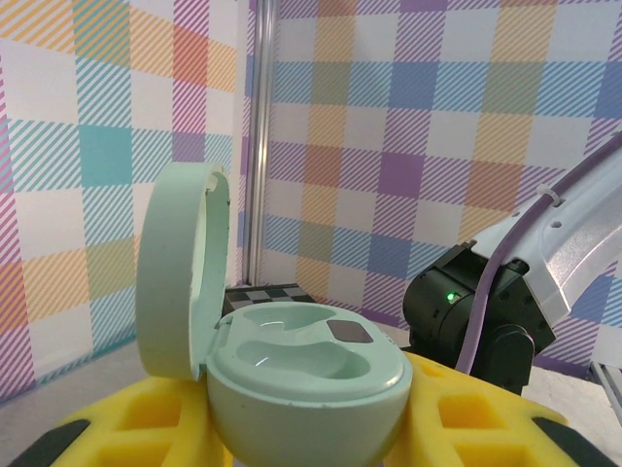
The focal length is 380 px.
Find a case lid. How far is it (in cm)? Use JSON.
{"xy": [185, 240], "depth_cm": 5.8}
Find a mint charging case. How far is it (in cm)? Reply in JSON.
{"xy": [309, 383], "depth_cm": 5.8}
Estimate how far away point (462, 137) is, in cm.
73.0
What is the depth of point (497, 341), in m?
0.211
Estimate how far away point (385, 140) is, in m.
0.794
